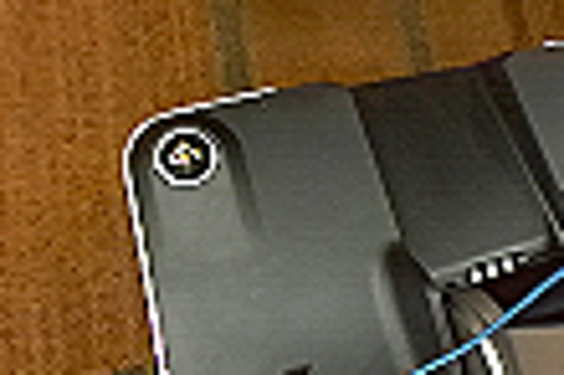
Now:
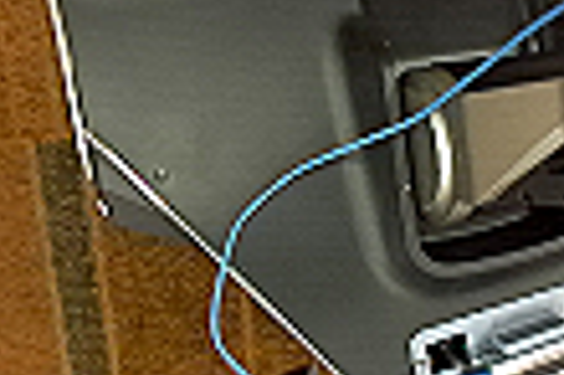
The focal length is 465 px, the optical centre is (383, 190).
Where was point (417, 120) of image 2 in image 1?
[469, 348]
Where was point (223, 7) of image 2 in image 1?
[284, 256]
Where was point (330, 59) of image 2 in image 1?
[380, 285]
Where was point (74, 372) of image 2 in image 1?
out of view
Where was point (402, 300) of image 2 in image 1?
out of view
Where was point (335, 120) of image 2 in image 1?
[391, 342]
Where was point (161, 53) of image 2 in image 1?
[235, 305]
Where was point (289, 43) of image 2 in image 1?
[343, 277]
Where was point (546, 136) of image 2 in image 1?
out of view
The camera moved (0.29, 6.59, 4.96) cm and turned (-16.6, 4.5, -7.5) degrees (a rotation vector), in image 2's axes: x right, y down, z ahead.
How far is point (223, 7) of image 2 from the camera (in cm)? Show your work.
In image 1: (284, 256)
Lens distortion: small
Without the rotation = (284, 256) rotated by (16.6, -4.5, 7.5) degrees = (245, 104)
Disparity in y = 104 − 7 = 97 px
Pixels from centre = 104 − 190 = -86 px
Depth = (focal length × move down − pixels from centre × move ahead) / disparity = (465 × 6.59 − (-86) × 4.96) / 97 = (3064.35 − (-426.56)) / 97 = 3490.91 / 97 = 36.0 cm
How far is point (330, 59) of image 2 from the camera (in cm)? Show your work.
In image 1: (380, 285)
Lens distortion: small
Without the rotation = (380, 285) rotated by (16.6, -4.5, 7.5) degrees = (340, 146)
Disparity in y = 146 − 59 = 87 px
Pixels from centre = 146 − 190 = -44 px
Depth = (focal length × move down − pixels from centre × move ahead) / disparity = (465 × 6.59 − (-44) × 4.96) / 87 = (3064.35 − (-218.24)) / 87 = 3282.59 / 87 = 37.7 cm
